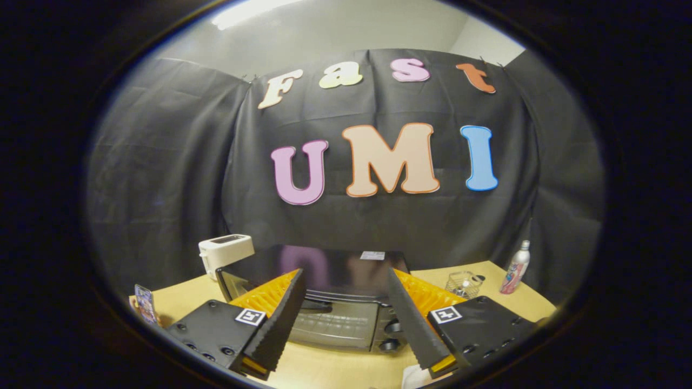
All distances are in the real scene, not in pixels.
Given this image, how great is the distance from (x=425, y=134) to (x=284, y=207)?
0.691m

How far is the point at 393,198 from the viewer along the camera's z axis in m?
0.634

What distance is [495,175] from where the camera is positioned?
53.6 cm

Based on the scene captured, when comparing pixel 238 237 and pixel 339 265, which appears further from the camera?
pixel 238 237

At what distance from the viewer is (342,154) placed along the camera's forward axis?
26.41 inches

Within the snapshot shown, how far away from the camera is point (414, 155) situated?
0.607 m

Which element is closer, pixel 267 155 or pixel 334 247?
pixel 334 247

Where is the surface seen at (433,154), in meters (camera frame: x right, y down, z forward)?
(0.310, -0.202, 0.595)

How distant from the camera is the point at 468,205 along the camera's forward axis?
1.889ft

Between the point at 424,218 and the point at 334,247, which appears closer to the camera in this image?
the point at 424,218

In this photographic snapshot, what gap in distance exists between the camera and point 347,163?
667mm

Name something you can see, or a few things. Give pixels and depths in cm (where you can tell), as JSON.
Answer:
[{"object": "small colourful packet", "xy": [145, 304]}, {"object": "white pop-up toaster", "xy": [225, 251], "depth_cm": 48.6}, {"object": "clear glass container", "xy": [464, 284]}, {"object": "spray bottle", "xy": [516, 269]}, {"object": "wooden table", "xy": [184, 299]}, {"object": "black toaster oven", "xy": [330, 270], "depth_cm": 29.3}]

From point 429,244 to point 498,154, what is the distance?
535mm

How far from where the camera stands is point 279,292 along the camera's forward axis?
0.324ft

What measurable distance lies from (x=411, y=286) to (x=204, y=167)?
3.498ft

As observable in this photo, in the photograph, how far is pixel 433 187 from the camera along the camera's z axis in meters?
0.601

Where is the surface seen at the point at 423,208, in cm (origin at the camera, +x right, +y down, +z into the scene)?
(26.6, 2.8, 61.5)

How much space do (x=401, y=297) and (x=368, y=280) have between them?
0.167 metres
